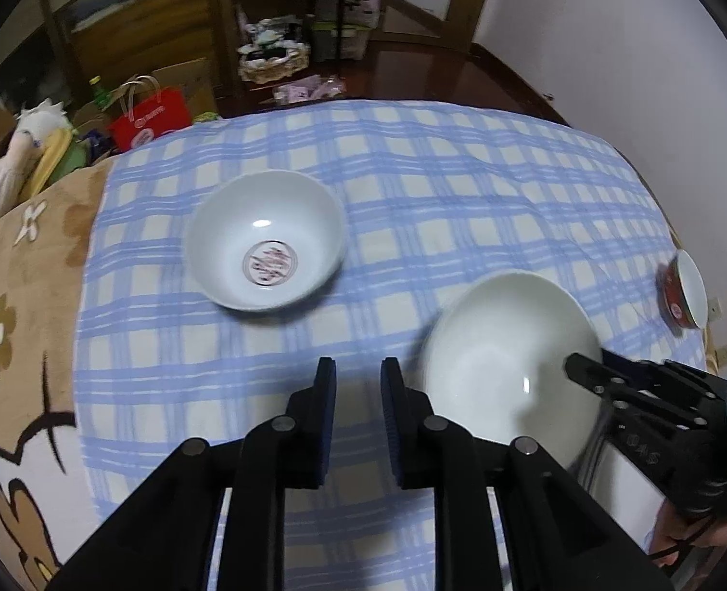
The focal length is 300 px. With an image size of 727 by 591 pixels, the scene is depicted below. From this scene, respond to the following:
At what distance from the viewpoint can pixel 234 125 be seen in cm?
28.2

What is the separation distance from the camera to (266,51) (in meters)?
0.76

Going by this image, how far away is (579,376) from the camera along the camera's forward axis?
148 mm

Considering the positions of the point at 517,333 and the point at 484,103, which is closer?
the point at 517,333

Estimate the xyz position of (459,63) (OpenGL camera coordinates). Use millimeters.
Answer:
(617, 1457, -1378)

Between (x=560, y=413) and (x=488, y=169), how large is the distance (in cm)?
24.9

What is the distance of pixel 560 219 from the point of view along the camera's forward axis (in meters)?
0.28

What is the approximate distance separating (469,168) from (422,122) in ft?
0.27

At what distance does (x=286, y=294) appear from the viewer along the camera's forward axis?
215 mm

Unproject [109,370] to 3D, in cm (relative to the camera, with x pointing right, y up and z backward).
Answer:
(-20.3, -6.2, -16.7)

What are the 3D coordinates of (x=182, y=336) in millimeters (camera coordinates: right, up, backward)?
(-135, -31, -190)

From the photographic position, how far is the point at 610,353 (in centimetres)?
14.9

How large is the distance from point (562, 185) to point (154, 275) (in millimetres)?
454

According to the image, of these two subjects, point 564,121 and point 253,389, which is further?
point 564,121

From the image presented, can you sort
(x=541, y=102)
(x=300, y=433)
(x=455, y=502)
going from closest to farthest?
1. (x=455, y=502)
2. (x=300, y=433)
3. (x=541, y=102)

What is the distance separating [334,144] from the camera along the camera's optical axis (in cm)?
26.9

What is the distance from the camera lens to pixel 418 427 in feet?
0.25

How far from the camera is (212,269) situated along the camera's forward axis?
0.646 feet

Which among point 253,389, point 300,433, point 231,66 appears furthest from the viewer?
point 231,66

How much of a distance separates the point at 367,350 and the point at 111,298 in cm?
22.2

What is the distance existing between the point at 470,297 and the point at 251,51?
117.7 centimetres

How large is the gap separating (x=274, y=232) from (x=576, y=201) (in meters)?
0.35

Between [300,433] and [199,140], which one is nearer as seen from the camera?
[300,433]
